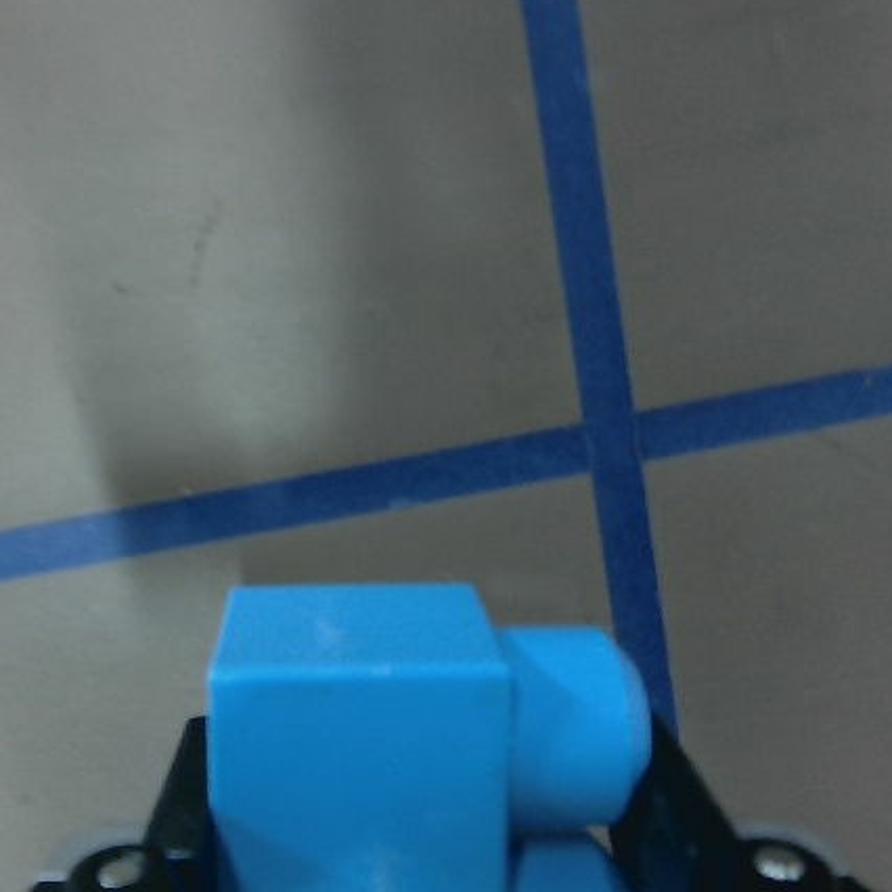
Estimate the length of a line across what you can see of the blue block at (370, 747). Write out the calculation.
Physical size ≈ 3.8 cm
Edge pixels: (210, 747), (507, 747)
Size in pixels = 507 - 210 = 297 px
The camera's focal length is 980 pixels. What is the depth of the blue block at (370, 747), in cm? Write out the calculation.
Depth = focal length · physical size / size in pixels = 980 · 3.8 / 297 = 12.5 cm
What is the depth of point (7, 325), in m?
0.19
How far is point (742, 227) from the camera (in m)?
0.18
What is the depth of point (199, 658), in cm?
20.3
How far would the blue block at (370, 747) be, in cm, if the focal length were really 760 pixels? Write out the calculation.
Depth = focal length · physical size / size in pixels = 760 · 3.8 / 297 = 9.7 cm
